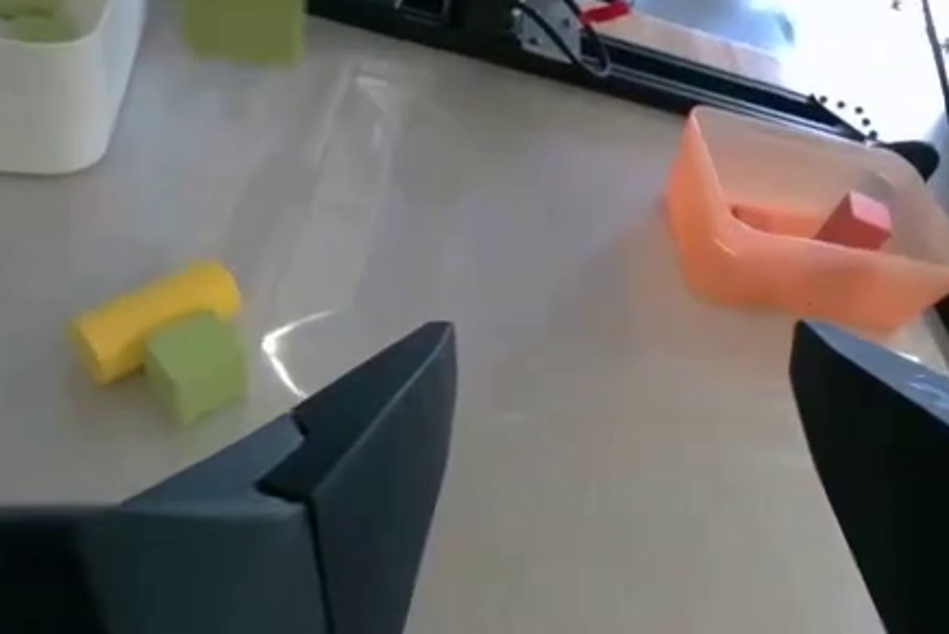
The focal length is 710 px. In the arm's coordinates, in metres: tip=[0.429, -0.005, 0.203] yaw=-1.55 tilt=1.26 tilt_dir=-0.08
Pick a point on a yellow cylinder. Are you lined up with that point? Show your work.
Yellow cylinder: at (151, 314)
Going straight down, the gripper lands: below the picture
Error right in the picture ≈ -0.139 m
Error up in the picture ≈ 0.127 m
Picture right, in the arm's axes = (cos(yaw), sin(yaw)) = (cos(-1.55), sin(-1.55)) = (0.021, -1.000)
Picture up, in the arm's axes = (-sin(yaw), cos(yaw)) = (1.000, 0.021)
Move = error right × picture right + error up × picture up = -0.139 × (0.021, -1.000) + 0.127 × (1.000, 0.021) = (0.124, 0.142) m
Goal = tip + move = (0.429, -0.005) + (0.124, 0.142) = (0.553, 0.137) m
Distance to move = √(0.124² + 0.142²) = 0.189 m
Lined up (within 0.02 m)? 0.189 ≥ 0.02, so no
